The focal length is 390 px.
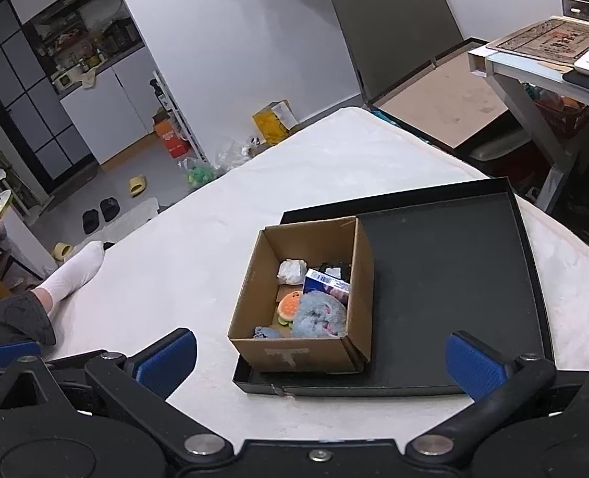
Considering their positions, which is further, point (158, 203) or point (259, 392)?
point (158, 203)

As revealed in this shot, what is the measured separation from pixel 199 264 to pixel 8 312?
1.491ft

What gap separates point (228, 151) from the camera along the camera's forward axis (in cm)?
177.8

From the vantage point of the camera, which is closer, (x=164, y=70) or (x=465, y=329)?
(x=465, y=329)

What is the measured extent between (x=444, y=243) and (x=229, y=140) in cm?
147.6

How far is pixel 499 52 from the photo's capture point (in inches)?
19.68

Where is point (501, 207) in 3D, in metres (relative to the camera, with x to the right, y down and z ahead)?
(0.336, -0.052, 0.567)

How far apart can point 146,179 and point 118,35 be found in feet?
4.402

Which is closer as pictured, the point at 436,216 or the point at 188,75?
the point at 436,216

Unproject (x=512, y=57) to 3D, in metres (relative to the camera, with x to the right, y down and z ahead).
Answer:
(0.327, -0.279, 0.477)

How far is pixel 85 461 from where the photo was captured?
0.048 metres

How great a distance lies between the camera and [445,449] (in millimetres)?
53

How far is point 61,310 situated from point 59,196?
2640 mm

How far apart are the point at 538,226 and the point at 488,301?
157 mm

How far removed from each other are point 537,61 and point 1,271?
79.89 inches

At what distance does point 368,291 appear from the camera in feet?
1.667

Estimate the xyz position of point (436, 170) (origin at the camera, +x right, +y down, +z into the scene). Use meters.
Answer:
(0.267, -0.131, 0.695)

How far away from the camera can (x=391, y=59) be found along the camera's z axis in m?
1.001

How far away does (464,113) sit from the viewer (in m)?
0.808

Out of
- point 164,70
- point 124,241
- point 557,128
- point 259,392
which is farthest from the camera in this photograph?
point 164,70

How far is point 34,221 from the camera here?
285.2 centimetres

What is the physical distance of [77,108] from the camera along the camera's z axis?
2.489m

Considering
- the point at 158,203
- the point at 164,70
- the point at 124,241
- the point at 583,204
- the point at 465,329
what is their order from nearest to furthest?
the point at 465,329 → the point at 583,204 → the point at 124,241 → the point at 164,70 → the point at 158,203
